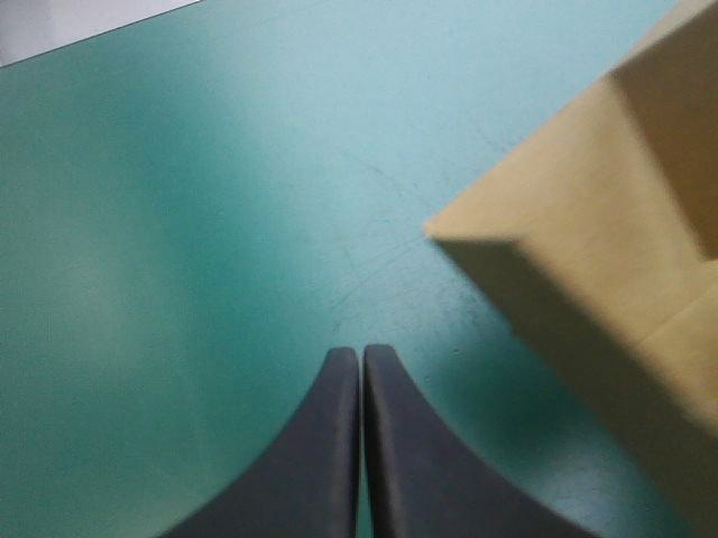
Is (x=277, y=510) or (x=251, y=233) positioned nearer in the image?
(x=277, y=510)

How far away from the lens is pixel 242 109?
496 mm

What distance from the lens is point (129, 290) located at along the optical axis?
43.6cm

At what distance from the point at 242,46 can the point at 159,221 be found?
0.617ft

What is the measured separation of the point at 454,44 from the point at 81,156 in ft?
1.141

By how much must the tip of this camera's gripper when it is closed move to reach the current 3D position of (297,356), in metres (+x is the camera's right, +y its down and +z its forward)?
(-0.044, 0.056, 0.297)

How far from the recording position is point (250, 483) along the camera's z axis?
70 mm

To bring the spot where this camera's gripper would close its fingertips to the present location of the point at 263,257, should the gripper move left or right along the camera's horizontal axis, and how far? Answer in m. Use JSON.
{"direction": "left", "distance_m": 0.074}

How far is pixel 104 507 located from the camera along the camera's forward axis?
389 mm

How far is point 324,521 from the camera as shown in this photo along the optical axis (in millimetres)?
60

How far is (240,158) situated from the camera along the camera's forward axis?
47.6cm

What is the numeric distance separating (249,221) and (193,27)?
0.217 metres

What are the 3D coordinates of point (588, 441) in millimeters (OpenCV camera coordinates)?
(159, 137, 382)

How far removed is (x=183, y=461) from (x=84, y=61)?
37.4 cm

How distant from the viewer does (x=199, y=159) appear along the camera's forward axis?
1.568ft

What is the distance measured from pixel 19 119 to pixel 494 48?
0.434 meters

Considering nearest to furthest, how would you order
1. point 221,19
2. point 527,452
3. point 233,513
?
point 233,513, point 527,452, point 221,19

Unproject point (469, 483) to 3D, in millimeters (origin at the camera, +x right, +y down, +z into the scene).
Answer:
(14, 30, 68)

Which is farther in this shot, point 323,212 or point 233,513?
point 323,212

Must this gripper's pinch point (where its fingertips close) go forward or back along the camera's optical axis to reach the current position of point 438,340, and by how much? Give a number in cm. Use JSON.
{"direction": "forward", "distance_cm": 29.3}

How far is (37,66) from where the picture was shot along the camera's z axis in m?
0.526

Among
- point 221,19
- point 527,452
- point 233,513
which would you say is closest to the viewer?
point 233,513

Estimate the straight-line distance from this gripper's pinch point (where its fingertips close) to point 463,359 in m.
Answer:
0.303

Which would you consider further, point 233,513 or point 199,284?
point 199,284

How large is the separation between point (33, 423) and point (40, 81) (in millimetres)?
309

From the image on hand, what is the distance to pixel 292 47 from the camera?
52.1 cm

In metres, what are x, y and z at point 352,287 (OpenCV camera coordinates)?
(-0.001, 0.036, 0.429)
